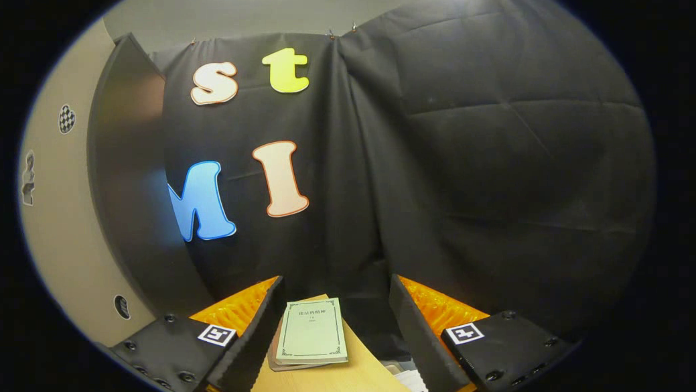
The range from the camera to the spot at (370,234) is 81.1 cm.
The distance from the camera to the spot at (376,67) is 67.4 cm.
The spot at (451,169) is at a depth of 55.5 cm.
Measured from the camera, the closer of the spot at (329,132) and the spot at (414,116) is the spot at (414,116).
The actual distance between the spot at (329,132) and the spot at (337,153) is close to 10.3 cm.
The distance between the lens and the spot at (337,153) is 80.0 cm.
